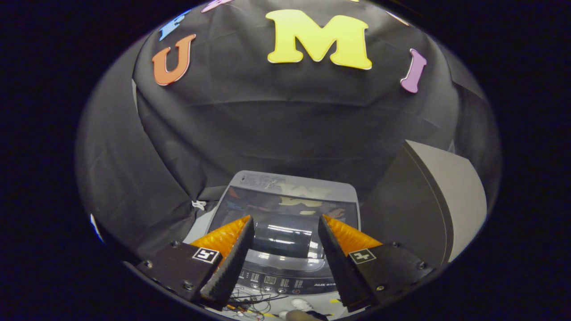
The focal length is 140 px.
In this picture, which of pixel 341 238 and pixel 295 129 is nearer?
pixel 341 238

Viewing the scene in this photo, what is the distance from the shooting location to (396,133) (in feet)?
1.692

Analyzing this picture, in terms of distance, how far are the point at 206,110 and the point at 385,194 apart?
72.4 centimetres

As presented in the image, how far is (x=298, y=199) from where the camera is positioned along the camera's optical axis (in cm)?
32.6

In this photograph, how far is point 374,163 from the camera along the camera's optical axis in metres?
0.649

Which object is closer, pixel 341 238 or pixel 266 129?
pixel 341 238

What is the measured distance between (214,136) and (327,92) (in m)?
0.538

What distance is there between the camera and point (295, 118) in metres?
0.528

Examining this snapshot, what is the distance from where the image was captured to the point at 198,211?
0.844 meters

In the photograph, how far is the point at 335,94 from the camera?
441 mm

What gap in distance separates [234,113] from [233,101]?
62 mm

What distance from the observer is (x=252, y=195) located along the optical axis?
33.9 centimetres

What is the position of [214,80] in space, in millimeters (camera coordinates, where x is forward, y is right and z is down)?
(414, -293, -362)

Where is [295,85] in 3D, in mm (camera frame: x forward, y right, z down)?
(433, 19, -303)

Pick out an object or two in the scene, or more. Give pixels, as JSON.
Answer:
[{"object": "washing machine", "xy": [285, 249]}]

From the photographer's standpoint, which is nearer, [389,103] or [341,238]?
[341,238]

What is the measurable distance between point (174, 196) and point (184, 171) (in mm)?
245

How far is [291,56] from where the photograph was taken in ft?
1.149
